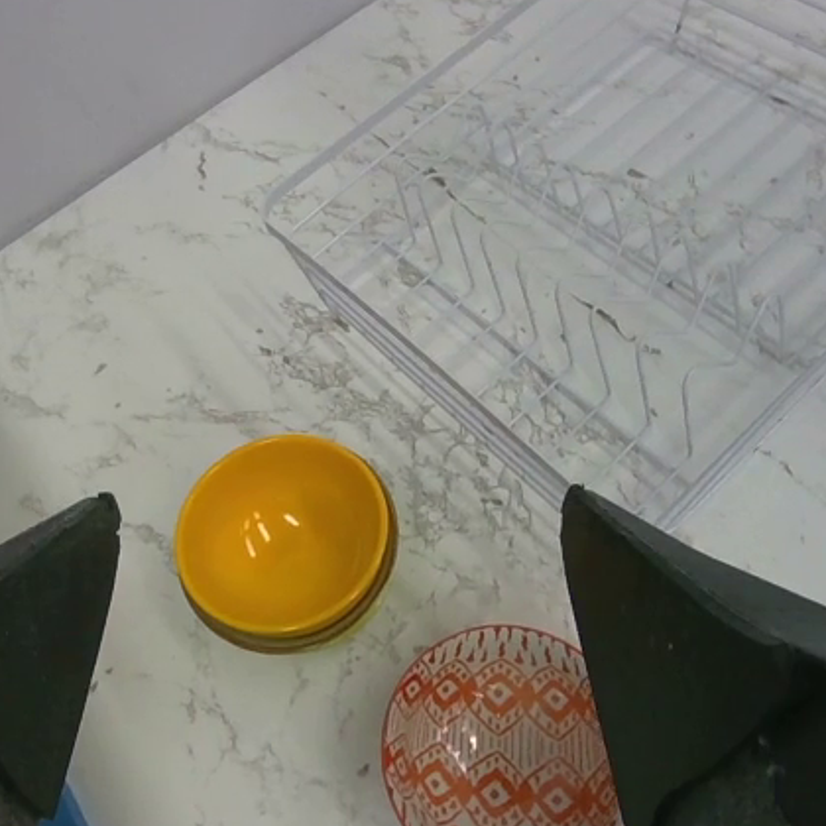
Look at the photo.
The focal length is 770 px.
What is the projected distance from the fingertips to the red-orange patterned bowl at [502, 754] along the approach direction? Round it.

about 4 centimeters

left/right distance from the fingertips to the red-orange patterned bowl at [502, 754]
Round it.

8 centimeters to the right

